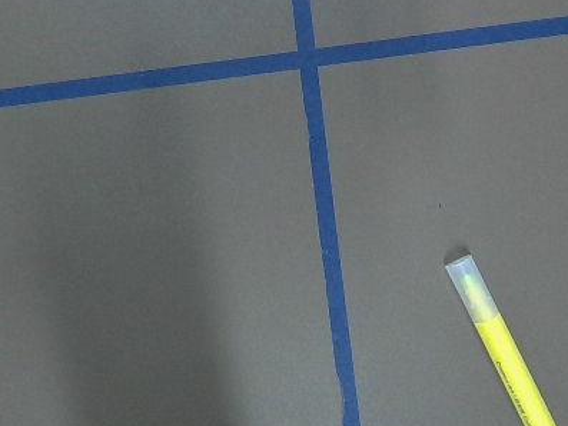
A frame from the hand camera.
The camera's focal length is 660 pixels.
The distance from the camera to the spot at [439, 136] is 0.37 m.
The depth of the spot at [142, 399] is 0.38 m.
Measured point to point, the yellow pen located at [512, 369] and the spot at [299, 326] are 0.12 m apart.
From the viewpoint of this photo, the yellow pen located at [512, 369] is 0.37 m away.
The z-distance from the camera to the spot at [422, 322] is 0.38 m.
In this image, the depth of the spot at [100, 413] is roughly 0.38 m.
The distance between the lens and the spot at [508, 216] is 0.37 m.
